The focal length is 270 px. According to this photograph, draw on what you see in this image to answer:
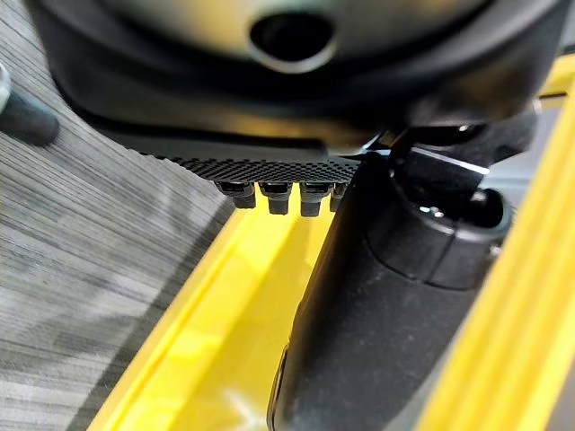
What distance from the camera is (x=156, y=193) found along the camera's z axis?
21.49 inches

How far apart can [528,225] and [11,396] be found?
2.606 feet

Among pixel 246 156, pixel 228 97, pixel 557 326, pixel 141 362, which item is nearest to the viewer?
pixel 228 97

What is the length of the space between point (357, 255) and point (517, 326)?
0.197 metres

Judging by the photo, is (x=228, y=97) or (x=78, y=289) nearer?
(x=228, y=97)

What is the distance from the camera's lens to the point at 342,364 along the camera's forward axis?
80mm

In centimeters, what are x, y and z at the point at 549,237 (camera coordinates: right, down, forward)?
(18.7, 0.8, 20.6)

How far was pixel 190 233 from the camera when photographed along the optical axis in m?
0.607

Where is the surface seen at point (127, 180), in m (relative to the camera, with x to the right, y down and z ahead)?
(-0.330, -0.088, 0.511)

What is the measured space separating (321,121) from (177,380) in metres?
0.512

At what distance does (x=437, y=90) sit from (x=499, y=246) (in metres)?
0.038

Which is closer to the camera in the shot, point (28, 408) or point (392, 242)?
point (392, 242)

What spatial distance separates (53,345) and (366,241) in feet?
2.188

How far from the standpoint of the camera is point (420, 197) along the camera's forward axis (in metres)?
0.060

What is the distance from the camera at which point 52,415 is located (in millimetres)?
504

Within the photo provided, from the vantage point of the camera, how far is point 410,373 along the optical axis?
7.8cm

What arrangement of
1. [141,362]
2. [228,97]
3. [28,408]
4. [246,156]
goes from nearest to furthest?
[228,97]
[246,156]
[141,362]
[28,408]

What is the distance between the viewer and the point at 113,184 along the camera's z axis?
1.641 ft

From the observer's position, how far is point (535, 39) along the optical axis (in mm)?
36

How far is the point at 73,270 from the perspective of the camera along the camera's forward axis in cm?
48.8

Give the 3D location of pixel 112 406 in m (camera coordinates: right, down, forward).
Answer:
(-0.288, 0.272, 0.409)

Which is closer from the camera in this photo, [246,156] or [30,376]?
[246,156]

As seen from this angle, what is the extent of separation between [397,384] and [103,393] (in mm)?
710
